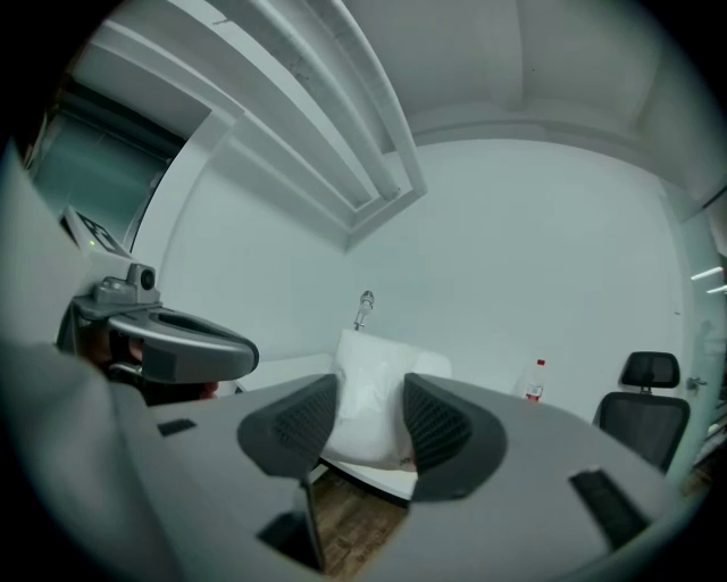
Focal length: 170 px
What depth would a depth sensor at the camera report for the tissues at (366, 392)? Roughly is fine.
11 centimetres

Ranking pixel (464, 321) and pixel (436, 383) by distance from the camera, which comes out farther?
Pixel (464, 321)

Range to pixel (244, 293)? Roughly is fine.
66 centimetres

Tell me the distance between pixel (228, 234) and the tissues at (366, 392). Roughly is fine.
79 centimetres

